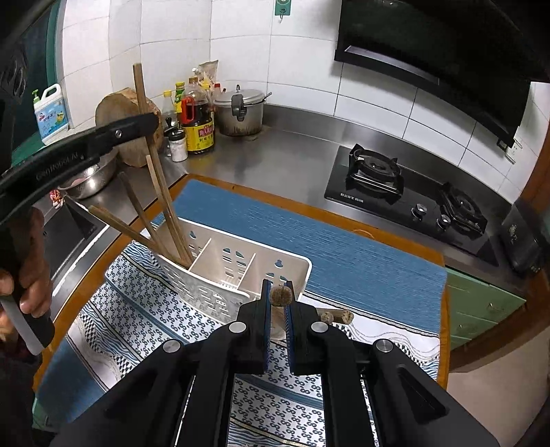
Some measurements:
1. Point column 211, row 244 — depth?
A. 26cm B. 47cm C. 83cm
A
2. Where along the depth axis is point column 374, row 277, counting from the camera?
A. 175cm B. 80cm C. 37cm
C
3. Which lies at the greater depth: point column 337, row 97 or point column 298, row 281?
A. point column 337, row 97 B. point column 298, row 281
A
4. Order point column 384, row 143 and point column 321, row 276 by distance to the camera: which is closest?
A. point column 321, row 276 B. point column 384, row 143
A
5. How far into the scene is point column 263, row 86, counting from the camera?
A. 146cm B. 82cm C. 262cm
B
